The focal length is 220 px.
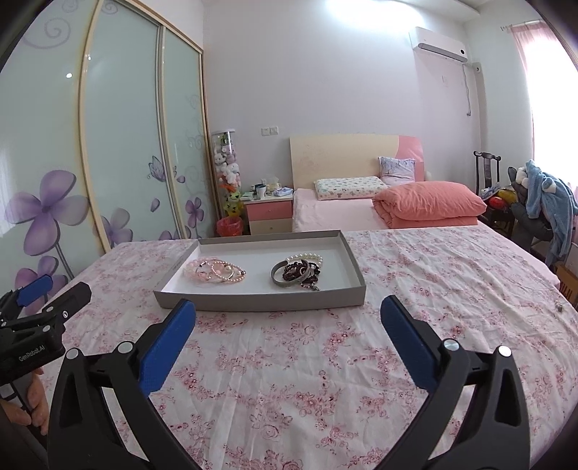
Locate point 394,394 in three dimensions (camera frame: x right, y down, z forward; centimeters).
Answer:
(10.5, 15.9, 16.1)

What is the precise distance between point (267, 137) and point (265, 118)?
0.219 metres

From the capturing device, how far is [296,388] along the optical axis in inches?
7.45

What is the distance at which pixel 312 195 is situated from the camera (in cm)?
203.4

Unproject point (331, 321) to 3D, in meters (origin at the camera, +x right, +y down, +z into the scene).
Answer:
(0.057, 0.115, 0.275)

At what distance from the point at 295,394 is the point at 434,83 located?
309.7cm

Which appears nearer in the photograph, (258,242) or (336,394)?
(336,394)

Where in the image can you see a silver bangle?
(276, 274)

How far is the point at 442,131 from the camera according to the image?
6.582 ft

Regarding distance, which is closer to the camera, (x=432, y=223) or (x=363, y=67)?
(x=432, y=223)

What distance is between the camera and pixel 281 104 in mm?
2049

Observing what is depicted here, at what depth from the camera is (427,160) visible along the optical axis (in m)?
2.155

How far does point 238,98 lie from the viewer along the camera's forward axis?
2029 millimetres

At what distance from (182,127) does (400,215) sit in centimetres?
184.5

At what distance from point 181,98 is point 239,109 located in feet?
2.263

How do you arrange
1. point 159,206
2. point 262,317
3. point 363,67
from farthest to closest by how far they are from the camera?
point 363,67 > point 159,206 > point 262,317

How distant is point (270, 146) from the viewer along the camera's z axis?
2220 millimetres

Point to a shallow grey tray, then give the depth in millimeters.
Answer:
(260, 302), 293 millimeters

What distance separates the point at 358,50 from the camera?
68.49 inches
